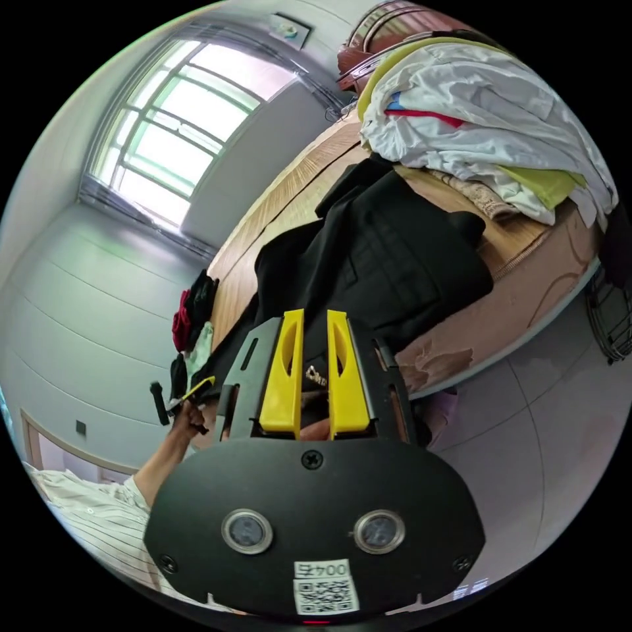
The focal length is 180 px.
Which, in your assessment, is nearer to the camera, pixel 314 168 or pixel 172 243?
pixel 314 168

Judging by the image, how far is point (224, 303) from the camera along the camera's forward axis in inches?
33.75

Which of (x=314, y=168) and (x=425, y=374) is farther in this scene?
(x=314, y=168)

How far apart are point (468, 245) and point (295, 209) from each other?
686 mm

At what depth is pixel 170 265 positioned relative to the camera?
215.5 centimetres

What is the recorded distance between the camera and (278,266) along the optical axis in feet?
1.370

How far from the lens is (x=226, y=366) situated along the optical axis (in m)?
0.539

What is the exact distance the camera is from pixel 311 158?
0.910 meters

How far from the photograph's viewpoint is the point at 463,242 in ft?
0.487

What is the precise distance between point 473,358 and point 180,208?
335.0cm

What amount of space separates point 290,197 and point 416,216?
77.4 centimetres

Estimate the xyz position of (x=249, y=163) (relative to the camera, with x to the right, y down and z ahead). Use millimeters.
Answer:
(-785, -1892, 1664)

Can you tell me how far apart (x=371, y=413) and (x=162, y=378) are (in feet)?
7.367

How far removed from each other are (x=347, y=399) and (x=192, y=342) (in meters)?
1.329

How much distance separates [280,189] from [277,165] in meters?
1.209

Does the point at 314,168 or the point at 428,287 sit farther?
the point at 314,168

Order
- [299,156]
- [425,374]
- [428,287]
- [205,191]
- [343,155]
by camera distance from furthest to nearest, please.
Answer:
[205,191] → [299,156] → [343,155] → [425,374] → [428,287]

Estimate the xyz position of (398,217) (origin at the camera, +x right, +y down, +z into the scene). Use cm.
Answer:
(11.6, -14.0, 21.4)

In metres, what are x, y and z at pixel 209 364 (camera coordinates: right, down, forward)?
(-0.419, 0.175, 0.651)

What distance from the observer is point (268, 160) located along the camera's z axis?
1.668 meters

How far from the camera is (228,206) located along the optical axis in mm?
2065

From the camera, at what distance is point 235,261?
40.88 inches

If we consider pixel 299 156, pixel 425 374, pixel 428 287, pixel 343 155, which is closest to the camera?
pixel 428 287
